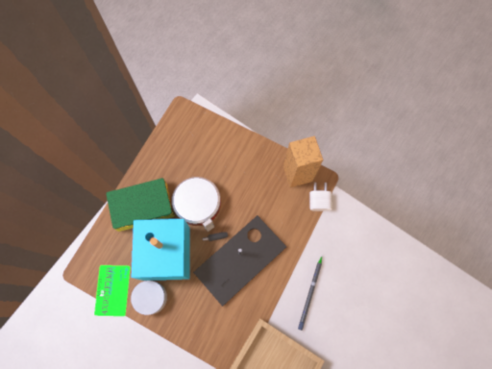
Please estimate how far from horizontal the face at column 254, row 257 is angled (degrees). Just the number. 0
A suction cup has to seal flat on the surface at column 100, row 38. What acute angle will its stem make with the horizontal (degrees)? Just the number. 0
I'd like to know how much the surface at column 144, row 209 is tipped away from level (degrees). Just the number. 0
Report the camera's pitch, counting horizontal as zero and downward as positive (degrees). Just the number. 74
